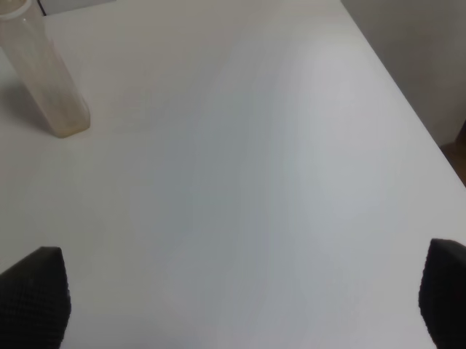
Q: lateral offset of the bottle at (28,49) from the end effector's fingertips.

left 0.189 metres

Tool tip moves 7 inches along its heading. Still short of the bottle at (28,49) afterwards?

yes

